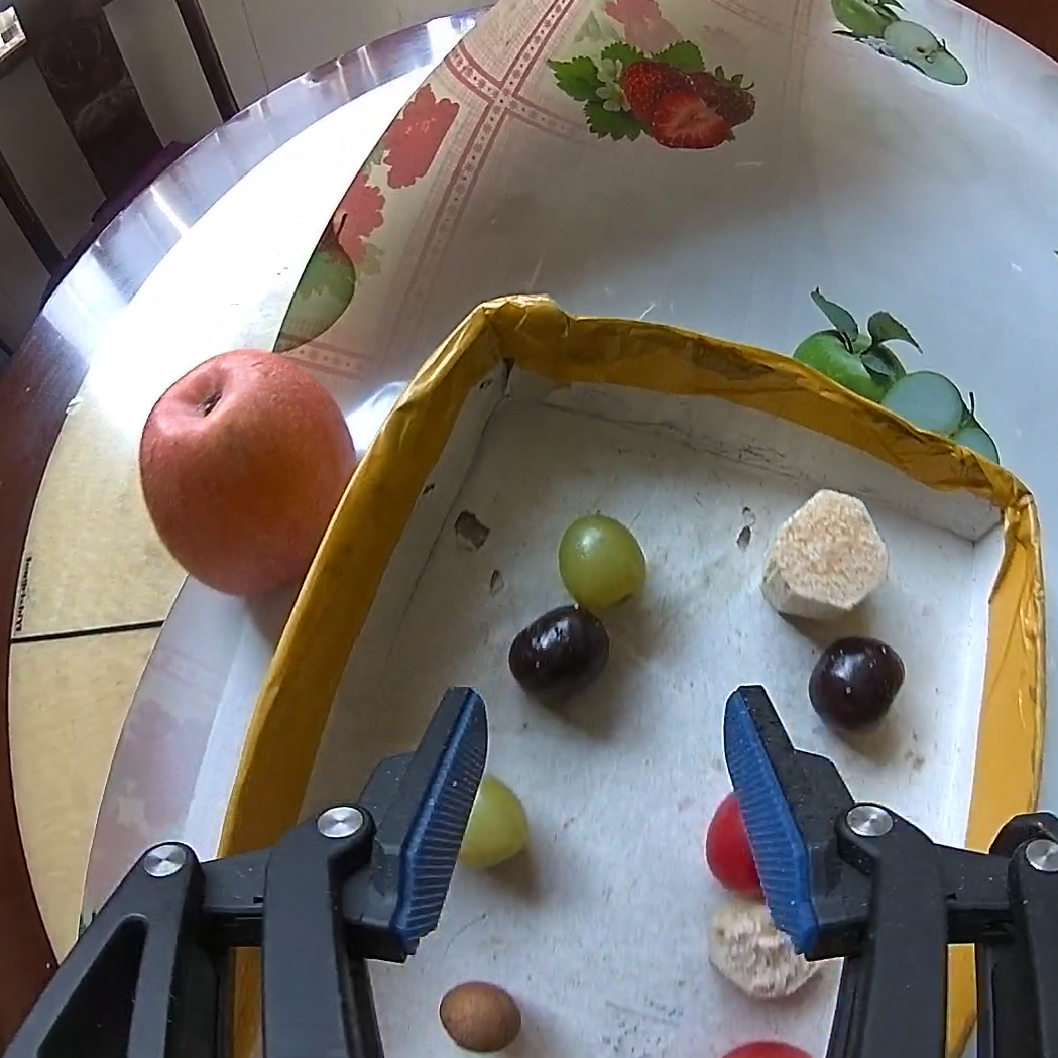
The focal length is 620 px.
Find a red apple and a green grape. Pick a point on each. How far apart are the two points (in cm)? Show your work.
Red apple: pixel (244, 446), depth: about 14.1 cm
Green grape: pixel (603, 565), depth: about 16.9 cm
Offset across the image: about 9.8 cm
Depth offset = 16.9 - 14.1 = 2.8 cm
Total distance = sqrt(offset across the image^2 + depth offset^2) = sqrt(9.8^2 + 2.8^2) = 10.2 cm
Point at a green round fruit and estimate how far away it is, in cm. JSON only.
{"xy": [928, 400], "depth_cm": 20.9}
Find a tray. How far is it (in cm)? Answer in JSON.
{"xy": [542, 415], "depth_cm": 20.2}
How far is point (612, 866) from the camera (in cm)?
15.7
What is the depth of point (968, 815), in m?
0.153
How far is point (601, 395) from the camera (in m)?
0.194
